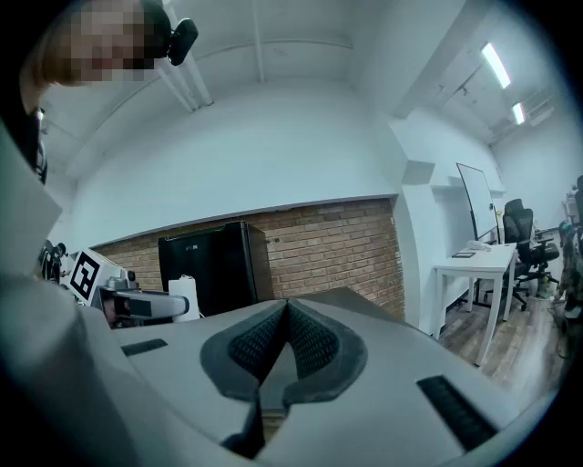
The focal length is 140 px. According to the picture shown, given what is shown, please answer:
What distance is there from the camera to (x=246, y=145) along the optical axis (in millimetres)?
1003

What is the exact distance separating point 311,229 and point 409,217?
0.82m

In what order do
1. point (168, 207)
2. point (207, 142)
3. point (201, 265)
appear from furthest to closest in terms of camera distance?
point (207, 142) > point (168, 207) > point (201, 265)

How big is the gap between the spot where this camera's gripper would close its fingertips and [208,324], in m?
0.06

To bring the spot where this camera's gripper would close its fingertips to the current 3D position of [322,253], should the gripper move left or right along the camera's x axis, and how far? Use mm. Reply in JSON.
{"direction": "right", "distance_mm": 251}

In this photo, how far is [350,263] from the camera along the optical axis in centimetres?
102.9

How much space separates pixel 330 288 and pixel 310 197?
27.77 inches

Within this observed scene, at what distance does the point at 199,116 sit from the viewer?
1.05 metres

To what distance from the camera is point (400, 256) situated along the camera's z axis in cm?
104.2

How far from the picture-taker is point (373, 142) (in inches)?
41.38

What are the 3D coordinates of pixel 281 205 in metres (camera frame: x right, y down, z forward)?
(-0.071, -0.175, 0.945)

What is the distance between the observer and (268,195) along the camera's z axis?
947 mm

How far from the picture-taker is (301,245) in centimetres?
104.3

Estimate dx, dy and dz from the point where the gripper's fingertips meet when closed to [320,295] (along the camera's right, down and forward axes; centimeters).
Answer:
(21.2, 40.8, 80.2)

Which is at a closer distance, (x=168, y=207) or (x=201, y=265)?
(x=201, y=265)

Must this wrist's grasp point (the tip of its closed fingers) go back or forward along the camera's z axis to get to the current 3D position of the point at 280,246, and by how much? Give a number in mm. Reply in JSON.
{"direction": "forward", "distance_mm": 931}

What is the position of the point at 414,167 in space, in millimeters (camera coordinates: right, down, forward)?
(989, -511, 831)

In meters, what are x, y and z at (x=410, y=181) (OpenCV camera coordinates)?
(1.017, -0.417, 0.922)

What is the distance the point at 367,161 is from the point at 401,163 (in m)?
0.28

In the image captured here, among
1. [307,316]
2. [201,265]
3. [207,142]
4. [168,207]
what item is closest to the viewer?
[307,316]

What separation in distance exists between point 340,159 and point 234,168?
84.3cm

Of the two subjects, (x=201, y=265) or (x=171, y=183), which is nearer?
(x=201, y=265)

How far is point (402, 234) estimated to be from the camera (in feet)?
3.32

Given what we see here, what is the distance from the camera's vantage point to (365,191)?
0.97 metres

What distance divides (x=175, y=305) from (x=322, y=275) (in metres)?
0.99

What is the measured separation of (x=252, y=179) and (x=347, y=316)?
3.409ft
